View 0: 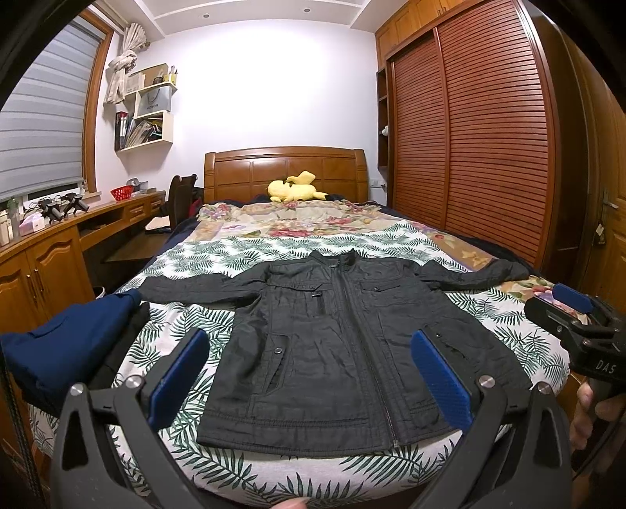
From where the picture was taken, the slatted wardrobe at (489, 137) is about 30.5 inches away.
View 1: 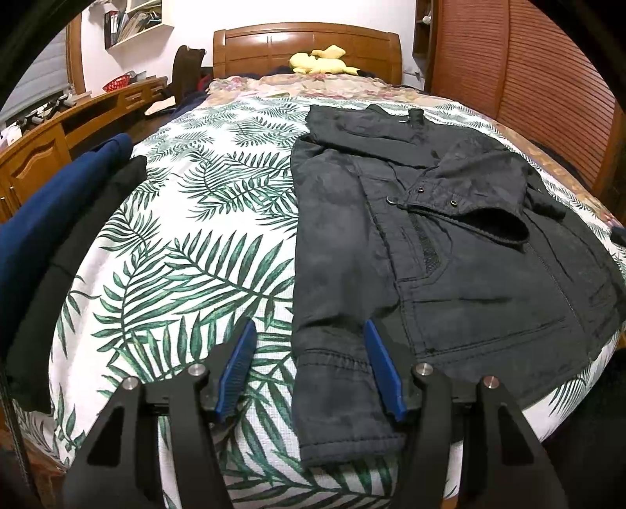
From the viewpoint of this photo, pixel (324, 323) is 4.4 inches away.
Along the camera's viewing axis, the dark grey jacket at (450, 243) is 6.4 inches out.
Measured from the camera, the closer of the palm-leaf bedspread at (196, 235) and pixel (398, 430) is pixel (398, 430).
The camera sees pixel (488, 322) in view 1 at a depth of 4.3 inches.
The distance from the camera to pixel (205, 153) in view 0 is 72.8 inches.
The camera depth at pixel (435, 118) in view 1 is 25.2 inches.
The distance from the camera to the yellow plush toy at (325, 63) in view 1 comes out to 47.7 inches.
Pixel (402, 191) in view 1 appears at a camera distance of 9.4 inches.
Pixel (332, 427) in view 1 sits 3.0 inches from the camera.
